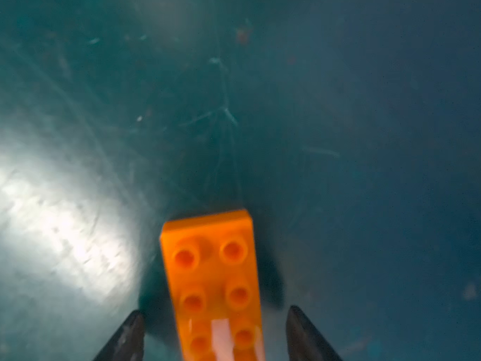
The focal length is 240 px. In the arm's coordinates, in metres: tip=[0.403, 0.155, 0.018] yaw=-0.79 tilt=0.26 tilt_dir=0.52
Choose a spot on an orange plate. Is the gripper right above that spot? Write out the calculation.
Orange plate: at (207, 244)
Spot straight below the gripper: (207, 320)
Offset right in the image ≈ -0.001 m
Offset up in the image ≈ 0.033 m
Image right, in the arm's axes = (cos(yaw), sin(yaw)) = (cos(-0.79), sin(-0.79)) = (0.704, -0.710)
Image up, in the arm's axes = (-sin(yaw), cos(yaw)) = (0.710, 0.704)
Move = offset right × image right + offset up × image up = -0.001 × (0.704, -0.710) + 0.033 × (0.710, 0.704) = (0.023, 0.024) m
Goal = tip + move = (0.403, 0.155) + (0.023, 0.024) = (0.426, 0.179) m
Distance to move = √(0.023² + 0.024²) = 0.033 m
Lined up (within 0.02 m)? 0.033 ≥ 0.02, so no
